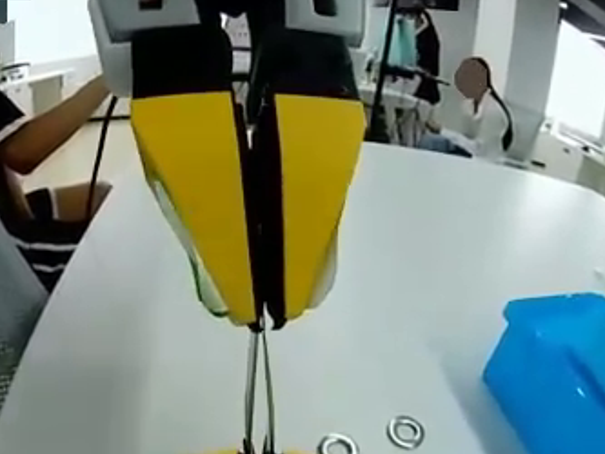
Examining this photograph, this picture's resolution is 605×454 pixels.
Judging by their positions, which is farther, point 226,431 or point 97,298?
point 97,298

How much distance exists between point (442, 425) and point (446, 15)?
192.04 inches

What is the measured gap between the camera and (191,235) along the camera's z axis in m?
0.070

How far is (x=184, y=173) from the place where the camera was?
0.071m

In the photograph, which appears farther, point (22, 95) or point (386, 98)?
point (22, 95)

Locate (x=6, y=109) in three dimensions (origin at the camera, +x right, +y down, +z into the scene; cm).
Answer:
(-50.4, -23.0, 50.6)

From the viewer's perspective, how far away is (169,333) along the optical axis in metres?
0.209

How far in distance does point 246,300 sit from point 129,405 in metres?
0.133

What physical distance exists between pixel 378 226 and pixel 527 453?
26.2cm

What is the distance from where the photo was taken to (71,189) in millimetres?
881

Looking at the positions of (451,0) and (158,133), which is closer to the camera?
(158,133)

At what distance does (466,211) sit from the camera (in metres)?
0.475

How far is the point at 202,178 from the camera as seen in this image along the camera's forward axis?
0.235 feet

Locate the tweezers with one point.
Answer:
[257, 391]

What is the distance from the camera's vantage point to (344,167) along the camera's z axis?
0.080 metres

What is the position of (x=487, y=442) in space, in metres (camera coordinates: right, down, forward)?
(0.103, 0.109, 0.164)

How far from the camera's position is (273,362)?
0.661 feet

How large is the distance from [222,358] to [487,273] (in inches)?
10.15
